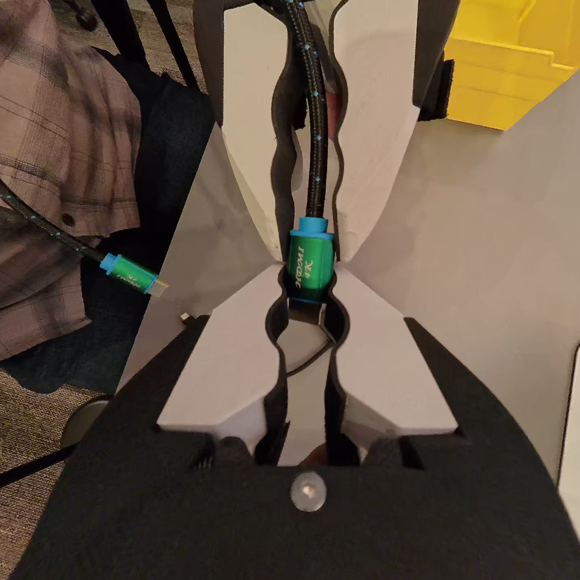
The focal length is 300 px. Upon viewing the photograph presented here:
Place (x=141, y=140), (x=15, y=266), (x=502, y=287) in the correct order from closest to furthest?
(x=15, y=266) → (x=502, y=287) → (x=141, y=140)

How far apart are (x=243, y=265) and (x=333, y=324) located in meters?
0.239

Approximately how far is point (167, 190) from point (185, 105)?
0.114m

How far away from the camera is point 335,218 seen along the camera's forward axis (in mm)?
105

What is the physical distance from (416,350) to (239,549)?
60mm

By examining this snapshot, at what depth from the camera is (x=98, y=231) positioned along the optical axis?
1.045ft

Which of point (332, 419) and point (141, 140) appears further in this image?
point (141, 140)

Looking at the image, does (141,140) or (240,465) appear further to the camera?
(141,140)

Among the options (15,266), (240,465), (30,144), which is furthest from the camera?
(15,266)

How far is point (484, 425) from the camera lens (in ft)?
0.203

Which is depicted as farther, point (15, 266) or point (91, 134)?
point (91, 134)

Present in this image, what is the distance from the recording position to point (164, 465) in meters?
0.058

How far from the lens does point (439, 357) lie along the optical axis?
78 mm

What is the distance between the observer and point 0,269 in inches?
10.56

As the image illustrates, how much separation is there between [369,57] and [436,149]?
30.8 cm

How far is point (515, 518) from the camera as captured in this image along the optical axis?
1.88 inches

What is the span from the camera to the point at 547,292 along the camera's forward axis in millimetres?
305

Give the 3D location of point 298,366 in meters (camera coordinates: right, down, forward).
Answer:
(0.010, 0.080, 0.306)

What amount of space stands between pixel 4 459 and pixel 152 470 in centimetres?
134.8

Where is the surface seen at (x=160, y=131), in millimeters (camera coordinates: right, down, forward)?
(-159, -198, 381)

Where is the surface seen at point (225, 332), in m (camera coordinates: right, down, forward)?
(-0.019, 0.013, 0.090)

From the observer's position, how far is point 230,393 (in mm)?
71

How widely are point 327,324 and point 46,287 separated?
0.359 meters
